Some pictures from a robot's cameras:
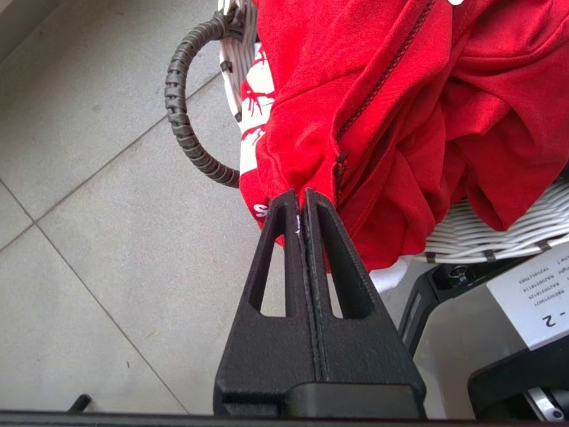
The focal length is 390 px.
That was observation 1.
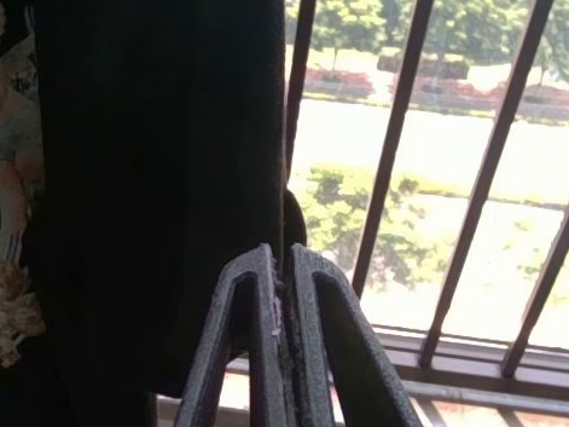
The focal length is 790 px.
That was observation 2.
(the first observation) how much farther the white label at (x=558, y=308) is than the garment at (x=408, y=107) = 0.210 m
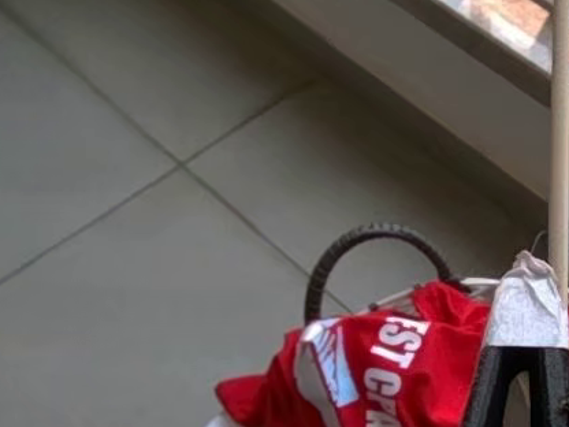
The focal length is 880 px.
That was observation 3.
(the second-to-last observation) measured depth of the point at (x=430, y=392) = 1.199 m
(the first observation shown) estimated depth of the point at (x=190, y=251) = 0.704 m
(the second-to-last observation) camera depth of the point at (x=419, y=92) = 0.995 m
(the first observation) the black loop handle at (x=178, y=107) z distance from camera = 0.232 m
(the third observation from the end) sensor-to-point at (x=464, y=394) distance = 0.455 m
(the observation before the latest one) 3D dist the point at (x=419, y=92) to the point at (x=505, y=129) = 0.115 m
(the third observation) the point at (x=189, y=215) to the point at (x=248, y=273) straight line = 0.123 m
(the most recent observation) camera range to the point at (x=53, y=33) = 1.453 m
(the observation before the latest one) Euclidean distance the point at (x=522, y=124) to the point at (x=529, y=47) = 0.101 m
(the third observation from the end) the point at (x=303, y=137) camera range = 0.179 m
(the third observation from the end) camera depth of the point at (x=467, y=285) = 0.394 m
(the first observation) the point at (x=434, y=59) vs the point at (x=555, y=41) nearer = the point at (x=434, y=59)
